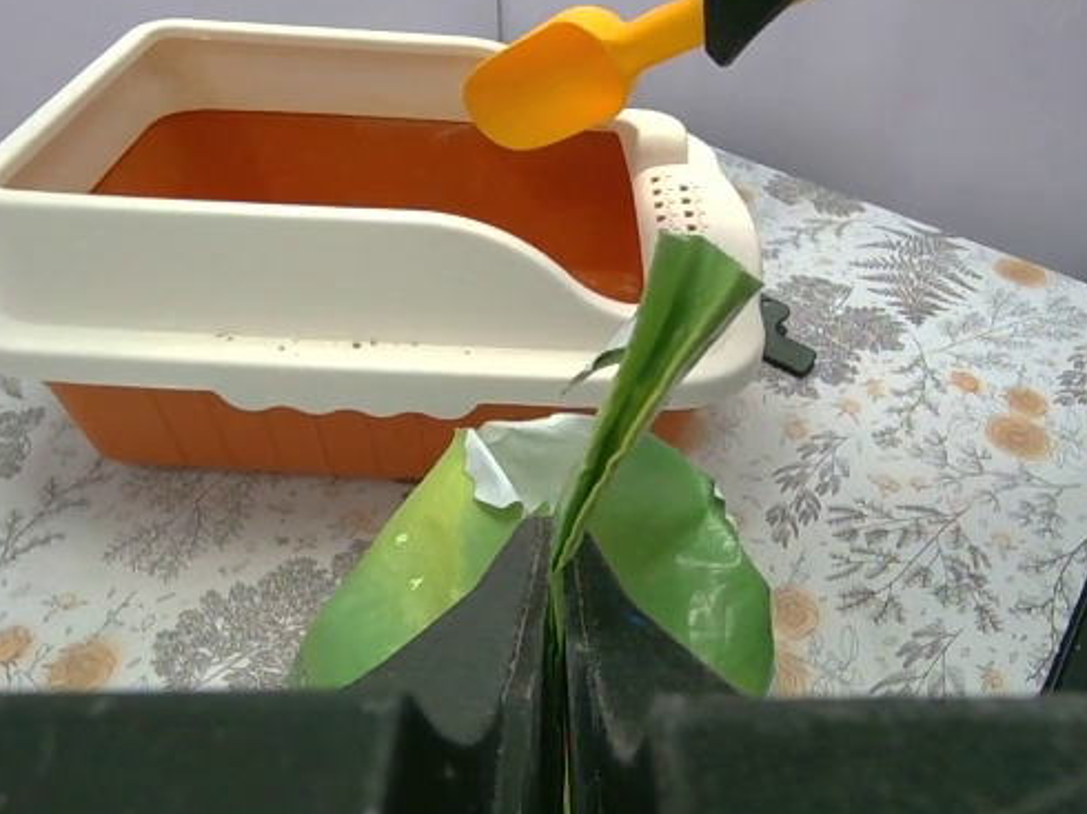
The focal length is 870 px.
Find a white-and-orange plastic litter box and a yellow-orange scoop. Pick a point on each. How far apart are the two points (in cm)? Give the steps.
White-and-orange plastic litter box: at (265, 253), depth ≈ 36.8 cm
Yellow-orange scoop: at (562, 80), depth ≈ 46.8 cm
Offset across the image ≈ 17.0 cm
Depth offset = 46.8 - 36.8 = 10.0 cm
Total distance = √(offset across the image² + depth offset²) = √(17.0² + 10.0²) = 19.7 cm
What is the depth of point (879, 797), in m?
0.031
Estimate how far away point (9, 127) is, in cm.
61.8
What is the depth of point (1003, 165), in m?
0.729
